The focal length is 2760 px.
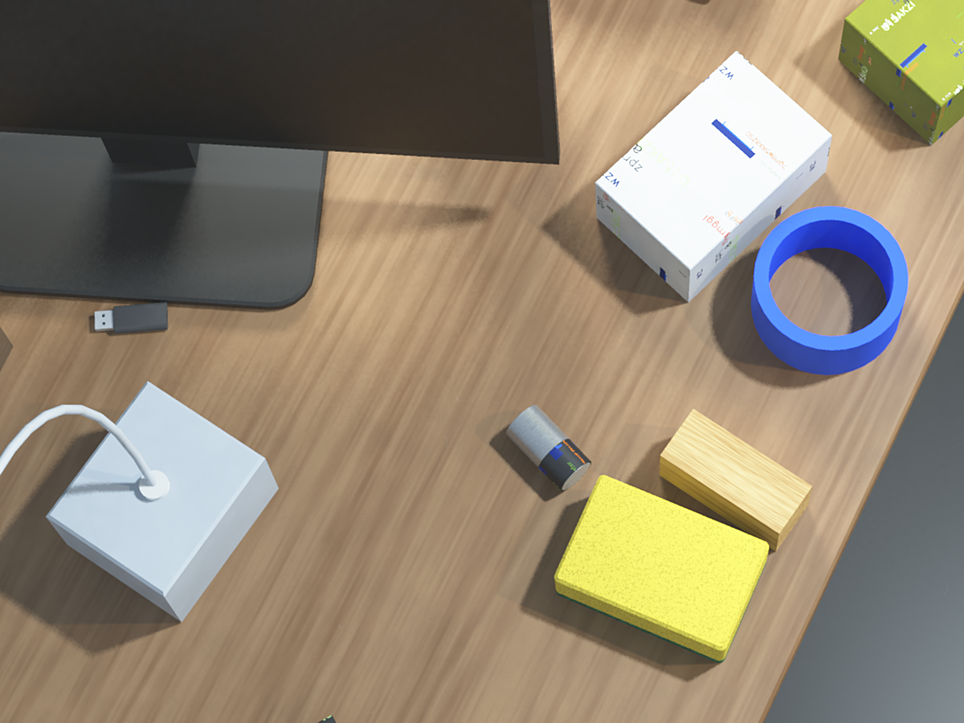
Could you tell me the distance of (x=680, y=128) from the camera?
1.704 m

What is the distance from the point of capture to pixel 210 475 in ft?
5.376

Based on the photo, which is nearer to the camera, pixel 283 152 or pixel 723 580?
pixel 723 580

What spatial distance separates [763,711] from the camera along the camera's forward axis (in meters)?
1.646

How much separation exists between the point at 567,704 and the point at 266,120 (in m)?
0.395

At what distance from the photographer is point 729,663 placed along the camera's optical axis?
1.656 m

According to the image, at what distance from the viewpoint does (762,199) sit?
1.686m

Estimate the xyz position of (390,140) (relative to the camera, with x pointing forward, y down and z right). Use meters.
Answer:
(1.672, -0.134, -0.056)

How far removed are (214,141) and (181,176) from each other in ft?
0.244

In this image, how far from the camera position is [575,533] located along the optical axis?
64.92 inches

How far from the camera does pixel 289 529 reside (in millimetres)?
1697

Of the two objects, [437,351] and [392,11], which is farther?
[437,351]

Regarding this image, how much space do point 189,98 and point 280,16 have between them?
139 mm

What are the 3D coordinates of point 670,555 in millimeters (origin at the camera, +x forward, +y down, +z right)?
(1641, 116, 112)

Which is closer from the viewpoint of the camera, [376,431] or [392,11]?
[392,11]

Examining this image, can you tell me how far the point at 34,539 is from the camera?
1.704 meters

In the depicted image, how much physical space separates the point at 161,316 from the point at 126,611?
7.45 inches

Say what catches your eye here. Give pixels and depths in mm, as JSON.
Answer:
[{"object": "battery", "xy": [549, 447], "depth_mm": 1678}, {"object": "block", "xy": [734, 479], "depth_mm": 1648}]
